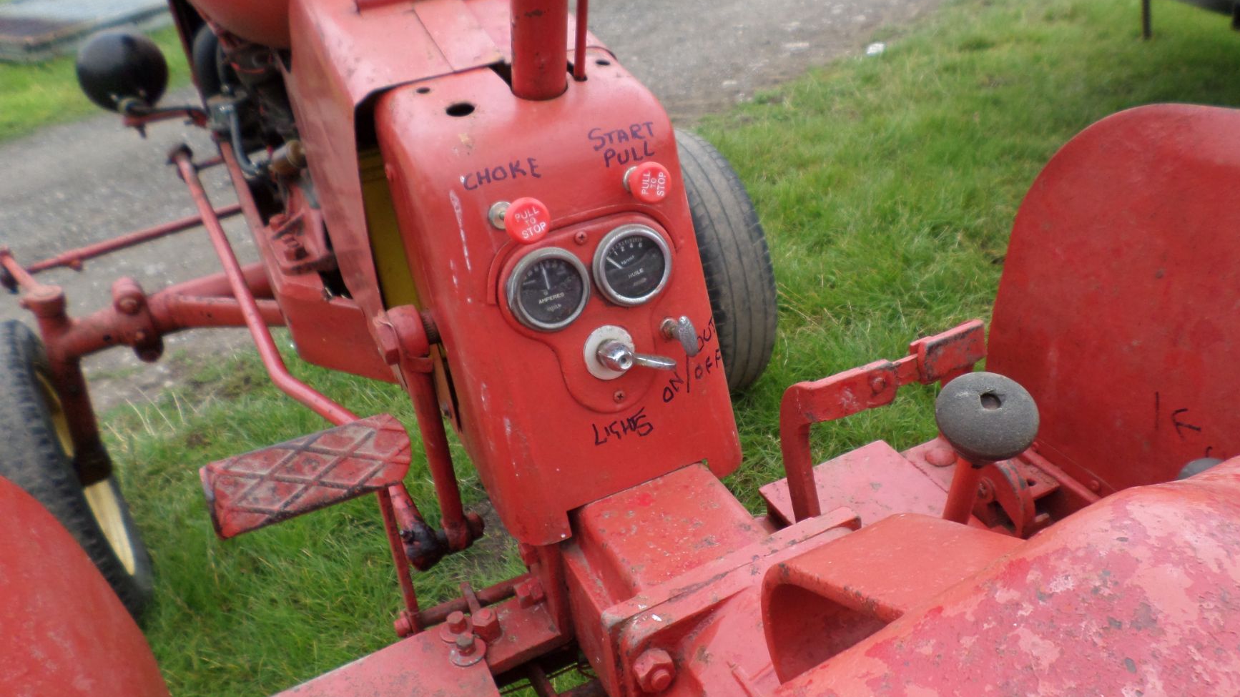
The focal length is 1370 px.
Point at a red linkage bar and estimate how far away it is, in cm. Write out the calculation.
Pixel: (279, 366)
Edge pixels: (171, 156), (415, 625)
Size in pixels = sqrt((415 - 171)^2 + (625 - 156)^2) = 529 px
Real size: about 53.5 cm
Distance from the camera = focal length * real size / size in pixels = 1370 * 53.5 / 529 = 138.6 cm
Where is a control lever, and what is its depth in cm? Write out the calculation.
Pixel: (982, 430)
Edge pixels: (953, 521), (1000, 375)
Size in pixels = sqrt((1000 - 953)^2 + (521 - 375)^2) = 153 px
Real size: about 10.4 cm
Distance from the camera = focal length * real size / size in pixels = 1370 * 10.4 / 153 = 93.1 cm
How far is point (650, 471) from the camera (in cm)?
113.2
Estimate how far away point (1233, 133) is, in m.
1.085
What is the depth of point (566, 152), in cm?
105.9
